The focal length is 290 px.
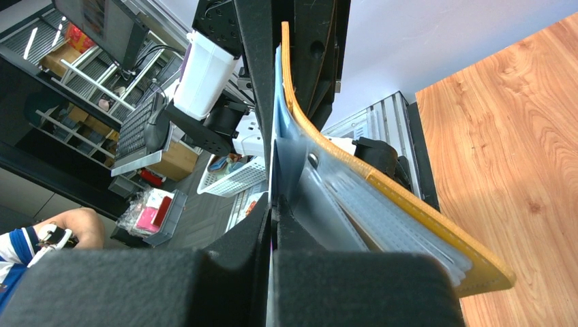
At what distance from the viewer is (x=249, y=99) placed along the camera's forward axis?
29.49 inches

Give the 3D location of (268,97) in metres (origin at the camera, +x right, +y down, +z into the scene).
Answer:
(-0.010, -0.037, 0.169)

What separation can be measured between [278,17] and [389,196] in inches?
4.51

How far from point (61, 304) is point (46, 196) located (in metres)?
4.571

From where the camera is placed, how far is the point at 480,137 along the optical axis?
0.492m

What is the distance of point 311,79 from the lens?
16.9 centimetres

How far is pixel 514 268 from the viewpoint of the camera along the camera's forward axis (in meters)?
0.360

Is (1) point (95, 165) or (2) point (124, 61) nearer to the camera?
(2) point (124, 61)

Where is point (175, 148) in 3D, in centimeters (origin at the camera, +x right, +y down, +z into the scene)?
(-159.9, -19.7, 422.3)

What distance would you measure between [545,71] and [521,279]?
1.150 ft

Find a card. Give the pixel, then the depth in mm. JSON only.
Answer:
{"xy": [278, 116], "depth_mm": 132}

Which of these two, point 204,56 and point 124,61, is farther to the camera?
point 124,61

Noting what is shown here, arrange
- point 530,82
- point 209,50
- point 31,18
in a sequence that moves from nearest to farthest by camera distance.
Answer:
1. point 209,50
2. point 530,82
3. point 31,18

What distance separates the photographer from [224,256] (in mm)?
73

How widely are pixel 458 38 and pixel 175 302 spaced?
72.2 cm

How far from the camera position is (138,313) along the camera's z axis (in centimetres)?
3.0

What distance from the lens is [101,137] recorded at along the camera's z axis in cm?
430.3

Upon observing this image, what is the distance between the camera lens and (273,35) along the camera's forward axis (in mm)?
160
